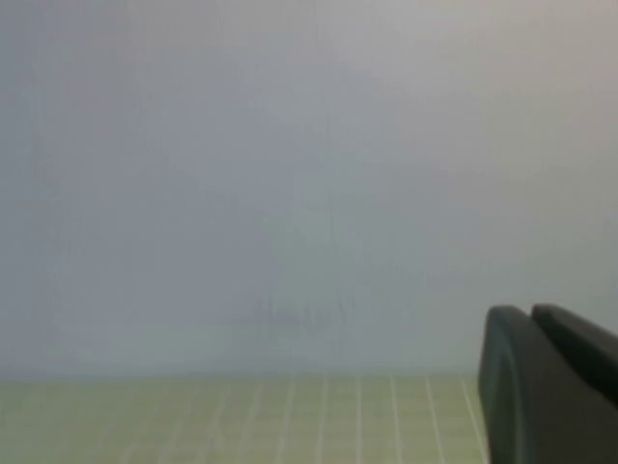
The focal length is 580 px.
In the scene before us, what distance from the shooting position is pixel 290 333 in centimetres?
82.5

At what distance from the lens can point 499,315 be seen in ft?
0.366

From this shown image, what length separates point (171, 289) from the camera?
821mm

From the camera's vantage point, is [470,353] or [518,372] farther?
[470,353]

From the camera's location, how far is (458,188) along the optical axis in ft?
2.385

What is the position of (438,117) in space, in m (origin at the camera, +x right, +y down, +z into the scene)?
(0.157, -0.152, 0.703)

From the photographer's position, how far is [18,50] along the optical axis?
73.3 centimetres

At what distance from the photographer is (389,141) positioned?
719 mm

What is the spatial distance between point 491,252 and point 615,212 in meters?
0.151

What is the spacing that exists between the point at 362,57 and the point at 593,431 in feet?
2.175

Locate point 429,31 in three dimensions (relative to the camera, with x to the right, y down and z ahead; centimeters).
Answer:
(14.0, -24.4, 67.6)

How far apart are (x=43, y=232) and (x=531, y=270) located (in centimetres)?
65.4

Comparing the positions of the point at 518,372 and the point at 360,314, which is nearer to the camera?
the point at 518,372

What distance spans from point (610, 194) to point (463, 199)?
0.170 metres

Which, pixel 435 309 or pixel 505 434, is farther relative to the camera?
pixel 435 309

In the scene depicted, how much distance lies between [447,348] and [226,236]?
1.110 ft

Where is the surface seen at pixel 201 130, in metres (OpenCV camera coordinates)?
(-0.134, -0.144, 0.742)

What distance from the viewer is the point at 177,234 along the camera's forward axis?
0.793 metres

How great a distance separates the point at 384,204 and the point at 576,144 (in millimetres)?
233

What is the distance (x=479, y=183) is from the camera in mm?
722

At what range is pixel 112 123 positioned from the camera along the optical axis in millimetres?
751
